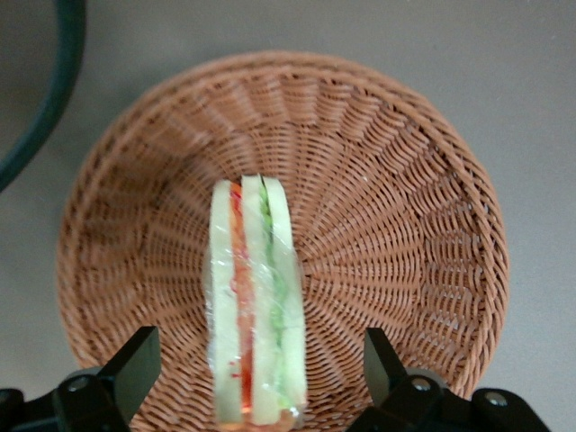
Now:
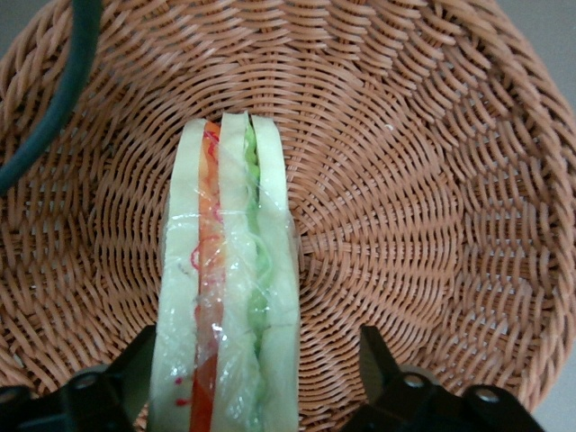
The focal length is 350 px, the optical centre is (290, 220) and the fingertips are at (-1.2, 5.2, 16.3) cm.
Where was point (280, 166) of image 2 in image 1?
[286, 216]
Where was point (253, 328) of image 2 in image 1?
[275, 329]
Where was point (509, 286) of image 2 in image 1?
[457, 293]
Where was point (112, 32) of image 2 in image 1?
[160, 123]
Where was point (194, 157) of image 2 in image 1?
[225, 211]
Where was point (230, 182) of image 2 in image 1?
[252, 229]
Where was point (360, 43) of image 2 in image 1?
[340, 122]
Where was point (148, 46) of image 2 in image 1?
[186, 130]
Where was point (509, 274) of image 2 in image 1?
[457, 285]
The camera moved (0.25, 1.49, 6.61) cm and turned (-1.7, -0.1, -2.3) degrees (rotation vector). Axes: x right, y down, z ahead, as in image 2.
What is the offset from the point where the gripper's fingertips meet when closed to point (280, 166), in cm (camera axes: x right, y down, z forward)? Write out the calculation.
Same point in image 1: (286, 216)
Lens distortion: small
Without the rotation = (286, 216) rotated by (1.7, 0.1, 2.3) degrees = (287, 205)
Parallax in y = 205 - 166 = 39 px
Pixels from centre = 205 - 220 = -15 px
Depth = (focal length · move down - pixels from centre · move ahead) / parallax = (350 · 1.49 - (-15) · 6.61) / 39 = (521.5 - (-99.15)) / 39 = 620.65 / 39 = 15.9 cm
Right of the camera = (x - centre x) · depth / focal length = (280 - 290) · 15.9 / 350 = -0.5 cm
Down from the camera = (y - centre y) · depth / focal length = (166 - 220) · 15.9 / 350 = -2.5 cm
From the fingertips = (right, down, depth) - fingertips = (-0.5, -2.5, 15.9) - (-1.2, 5.2, 16.3) = (0.7, -7.7, -0.4) cm
Is that point where the fingertips would close? no
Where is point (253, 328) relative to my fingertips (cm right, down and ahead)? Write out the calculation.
Same point in image 1: (275, 329)
Lens distortion: small
Without the rotation = (275, 329) rotated by (1.7, 0.1, 2.3) degrees = (272, 317)
Parallax in x = 272 - 253 = 19 px
Pixels from centre = 272 - 290 = -18 px
Depth = (focal length · move right - pixels from centre · move ahead) / parallax = (350 · 0.25 - (-18) · 6.61) / 19 = (87.5 - (-118.98)) / 19 = 206.48 / 19 = 10.9 cm
Right of the camera = (x - centre x) · depth / focal length = (253 - 290) · 10.9 / 350 = -1.2 cm
Down from the camera = (y - centre y) · depth / focal length = (328 - 220) · 10.9 / 350 = 3.4 cm
From the fingertips = (right, down, depth) - fingertips = (-1.2, 3.4, 10.9) - (-1.2, 5.2, 16.3) = (0.0, -1.8, -5.4) cm
Is that point where the fingertips would close? no
